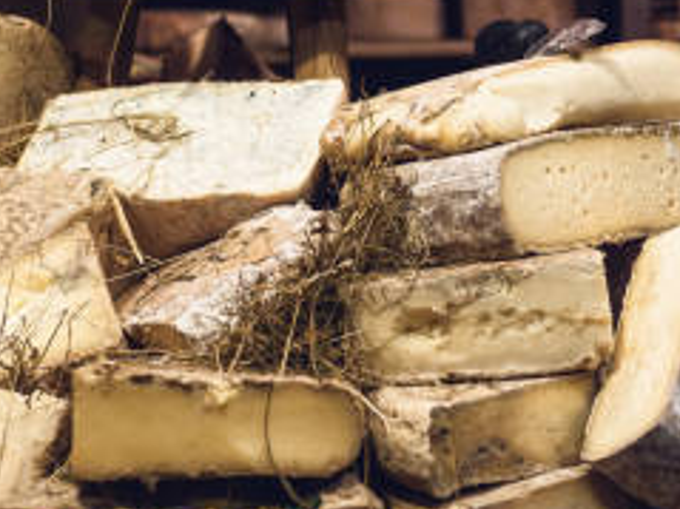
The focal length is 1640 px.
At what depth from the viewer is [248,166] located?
74.5 inches

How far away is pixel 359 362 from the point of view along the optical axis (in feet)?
5.58

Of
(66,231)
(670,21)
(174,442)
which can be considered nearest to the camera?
(174,442)

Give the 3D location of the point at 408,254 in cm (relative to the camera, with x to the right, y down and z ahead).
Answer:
(7, 0, 175)

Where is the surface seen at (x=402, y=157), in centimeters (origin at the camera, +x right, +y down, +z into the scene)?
(7, -11, 181)

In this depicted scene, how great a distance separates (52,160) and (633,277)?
0.71 m

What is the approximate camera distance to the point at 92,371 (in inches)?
59.2

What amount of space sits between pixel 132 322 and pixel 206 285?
0.09 m

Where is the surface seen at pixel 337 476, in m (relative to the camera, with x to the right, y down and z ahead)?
(0.00, 0.21, 1.56)

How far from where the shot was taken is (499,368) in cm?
170

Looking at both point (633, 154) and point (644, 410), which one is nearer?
point (644, 410)

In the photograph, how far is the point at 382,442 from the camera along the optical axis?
159 cm

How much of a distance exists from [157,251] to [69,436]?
1.24 feet

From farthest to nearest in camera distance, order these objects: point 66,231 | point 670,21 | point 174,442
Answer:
point 670,21 → point 66,231 → point 174,442

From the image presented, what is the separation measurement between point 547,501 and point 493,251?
294 mm

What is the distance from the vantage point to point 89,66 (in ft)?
7.66

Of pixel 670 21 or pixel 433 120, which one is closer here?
pixel 433 120

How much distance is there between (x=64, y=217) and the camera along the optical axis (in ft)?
6.05

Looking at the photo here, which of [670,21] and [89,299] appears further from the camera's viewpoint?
[670,21]

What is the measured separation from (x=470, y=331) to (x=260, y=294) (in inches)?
8.7

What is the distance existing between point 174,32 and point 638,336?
2346 millimetres

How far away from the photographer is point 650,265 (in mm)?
1746

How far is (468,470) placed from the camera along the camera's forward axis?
159 cm
